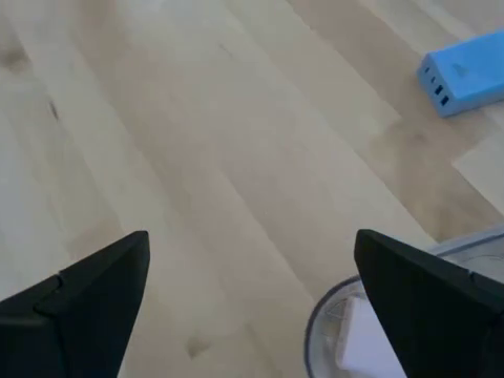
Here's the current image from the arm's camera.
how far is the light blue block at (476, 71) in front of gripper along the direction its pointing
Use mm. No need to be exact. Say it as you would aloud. One hundred fifty-seven millimetres.
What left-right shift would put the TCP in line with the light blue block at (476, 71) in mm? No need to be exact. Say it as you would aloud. Right one hundred sixty-seven millimetres.
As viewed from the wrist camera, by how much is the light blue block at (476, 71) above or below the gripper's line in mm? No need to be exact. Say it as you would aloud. Up forty-eight millimetres.
